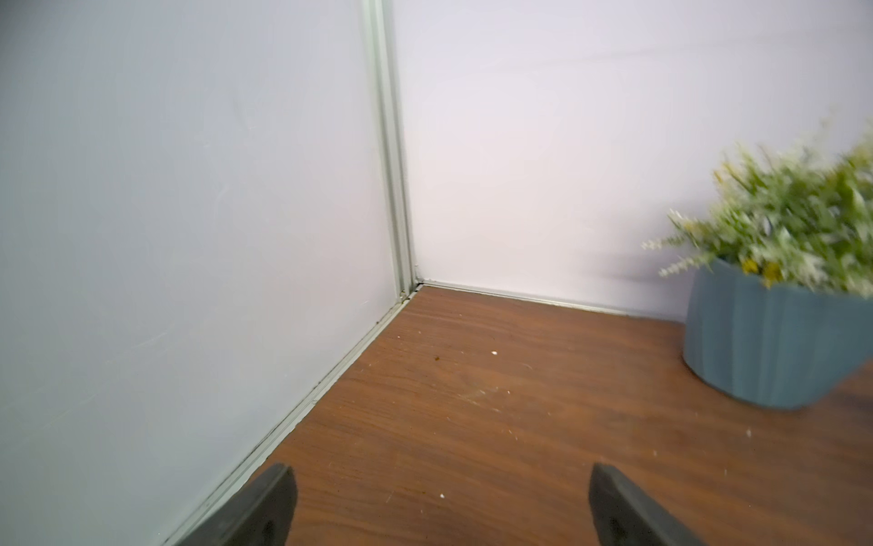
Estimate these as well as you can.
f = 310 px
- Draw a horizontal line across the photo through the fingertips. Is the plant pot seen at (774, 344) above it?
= yes
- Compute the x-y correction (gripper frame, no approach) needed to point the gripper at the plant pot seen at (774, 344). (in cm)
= 28.1 right, 6.4 down
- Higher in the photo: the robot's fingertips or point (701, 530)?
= the robot's fingertips
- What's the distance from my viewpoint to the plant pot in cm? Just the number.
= 25.4
